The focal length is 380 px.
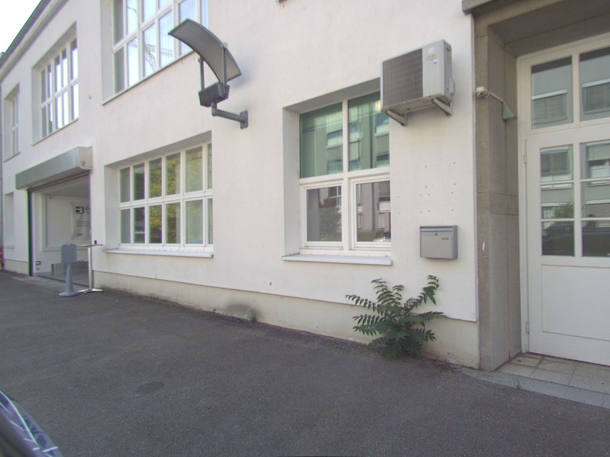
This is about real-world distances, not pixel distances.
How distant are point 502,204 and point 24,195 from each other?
1708 cm

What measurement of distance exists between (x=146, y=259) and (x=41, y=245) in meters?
9.45

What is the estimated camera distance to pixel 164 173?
1029 centimetres

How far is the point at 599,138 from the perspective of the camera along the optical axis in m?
3.59

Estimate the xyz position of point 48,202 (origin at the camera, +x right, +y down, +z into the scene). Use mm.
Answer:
(-9938, -999, 15218)

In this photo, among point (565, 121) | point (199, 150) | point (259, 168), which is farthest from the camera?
point (199, 150)

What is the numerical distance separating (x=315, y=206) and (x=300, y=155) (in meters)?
0.79

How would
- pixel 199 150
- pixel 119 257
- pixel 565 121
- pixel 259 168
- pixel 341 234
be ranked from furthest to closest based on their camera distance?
pixel 119 257 → pixel 199 150 → pixel 259 168 → pixel 341 234 → pixel 565 121

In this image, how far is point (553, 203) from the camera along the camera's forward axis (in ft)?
12.9

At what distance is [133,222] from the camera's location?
31.2 ft

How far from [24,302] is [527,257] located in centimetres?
970

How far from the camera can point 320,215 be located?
5941 millimetres

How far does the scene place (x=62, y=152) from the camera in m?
12.1

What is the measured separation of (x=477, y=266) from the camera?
3.60 m

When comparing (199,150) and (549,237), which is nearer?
(549,237)

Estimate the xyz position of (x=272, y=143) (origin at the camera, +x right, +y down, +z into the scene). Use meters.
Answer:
(-0.46, -1.20, 5.58)

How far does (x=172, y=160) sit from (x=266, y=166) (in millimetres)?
3908

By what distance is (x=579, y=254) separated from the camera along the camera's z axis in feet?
12.3

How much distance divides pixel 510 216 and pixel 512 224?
11 centimetres

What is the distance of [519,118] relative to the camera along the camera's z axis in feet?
13.2

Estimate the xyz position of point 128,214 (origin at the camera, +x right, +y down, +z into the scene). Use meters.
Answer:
(-4.71, -0.36, 10.39)

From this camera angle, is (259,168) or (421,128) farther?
(259,168)

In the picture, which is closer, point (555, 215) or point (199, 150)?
point (555, 215)
